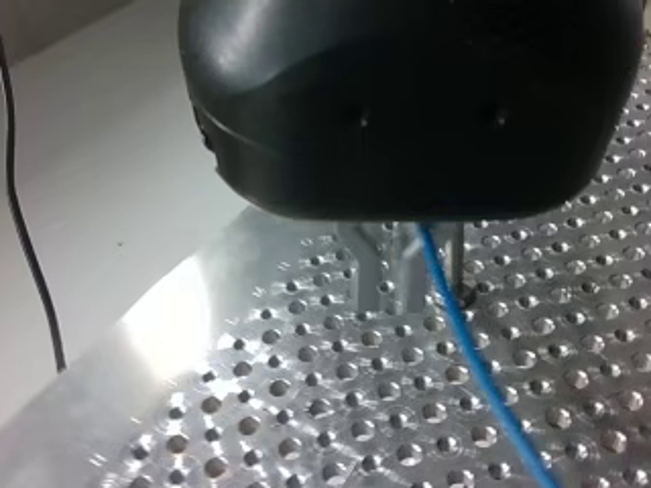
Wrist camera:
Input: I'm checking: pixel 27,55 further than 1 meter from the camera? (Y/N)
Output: Y
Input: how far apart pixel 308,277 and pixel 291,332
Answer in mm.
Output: around 34 millimeters
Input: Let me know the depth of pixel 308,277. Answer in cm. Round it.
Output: around 30 centimeters
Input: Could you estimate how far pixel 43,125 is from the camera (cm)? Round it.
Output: around 196 centimeters
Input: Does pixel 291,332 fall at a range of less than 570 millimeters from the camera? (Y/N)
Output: Y
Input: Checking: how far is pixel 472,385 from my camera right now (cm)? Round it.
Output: around 24 centimeters
